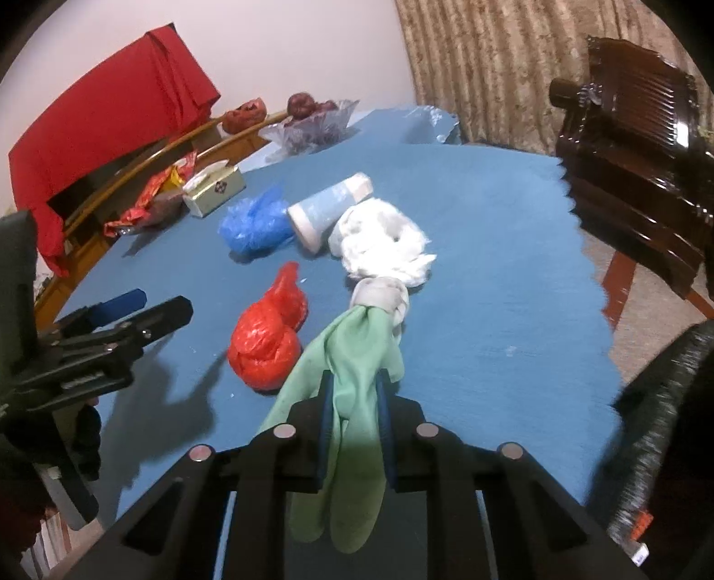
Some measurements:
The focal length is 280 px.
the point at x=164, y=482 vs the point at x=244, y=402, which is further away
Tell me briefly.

The point at x=244, y=402 lies farther out.

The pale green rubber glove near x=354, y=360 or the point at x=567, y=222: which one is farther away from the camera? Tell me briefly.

The point at x=567, y=222, I'd say.

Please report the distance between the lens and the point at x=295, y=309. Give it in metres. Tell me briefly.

0.187 m.

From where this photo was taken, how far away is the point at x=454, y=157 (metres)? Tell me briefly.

Approximately 0.352 m.

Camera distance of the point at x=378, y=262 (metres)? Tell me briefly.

Close to 0.195 m.

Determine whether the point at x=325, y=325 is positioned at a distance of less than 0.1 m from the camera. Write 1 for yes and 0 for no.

0

